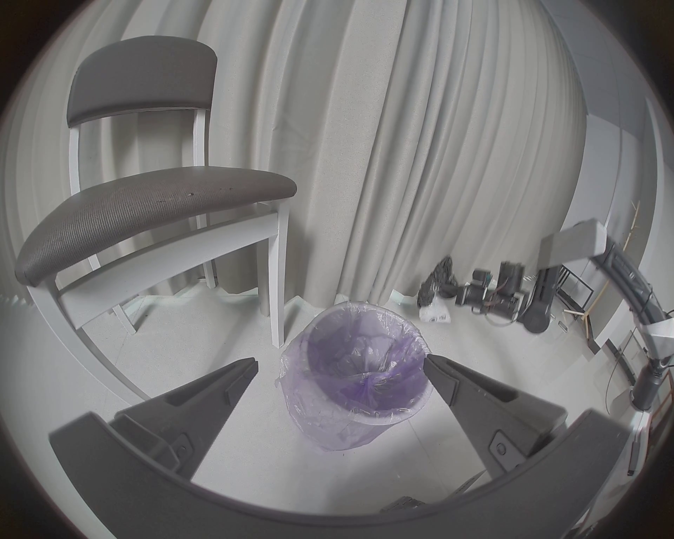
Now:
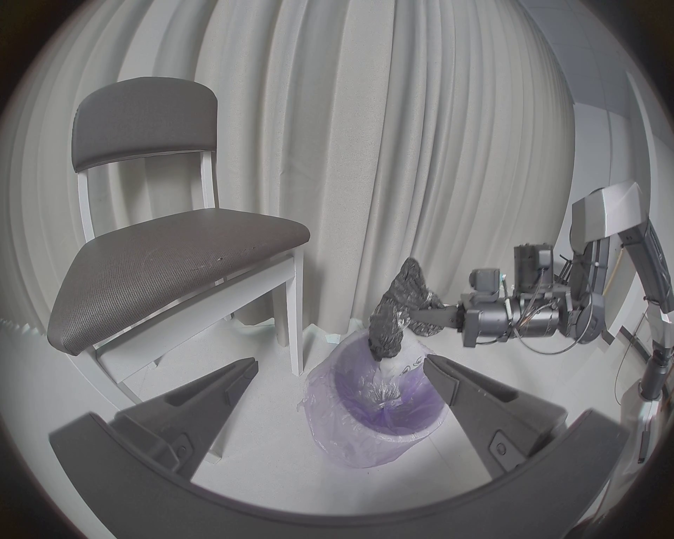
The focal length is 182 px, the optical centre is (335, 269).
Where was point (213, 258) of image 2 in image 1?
[185, 192]
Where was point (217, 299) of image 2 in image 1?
[188, 243]
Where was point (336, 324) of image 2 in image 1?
[322, 298]
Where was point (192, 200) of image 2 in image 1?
[181, 159]
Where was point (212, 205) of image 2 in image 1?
[201, 163]
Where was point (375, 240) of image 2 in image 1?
[369, 213]
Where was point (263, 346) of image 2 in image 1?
[245, 316]
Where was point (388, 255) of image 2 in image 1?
[381, 229]
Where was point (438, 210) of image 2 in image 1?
[437, 189]
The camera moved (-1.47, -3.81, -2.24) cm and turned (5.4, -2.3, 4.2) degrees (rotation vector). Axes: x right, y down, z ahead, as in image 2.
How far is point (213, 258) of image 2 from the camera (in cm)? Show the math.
Match in image 1: (185, 192)
Lens distortion: too large to triangulate
Depth: about 16.9 cm
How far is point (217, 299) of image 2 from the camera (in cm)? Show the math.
Match in image 1: (188, 243)
Lens distortion: too large to triangulate
Depth: about 20.4 cm
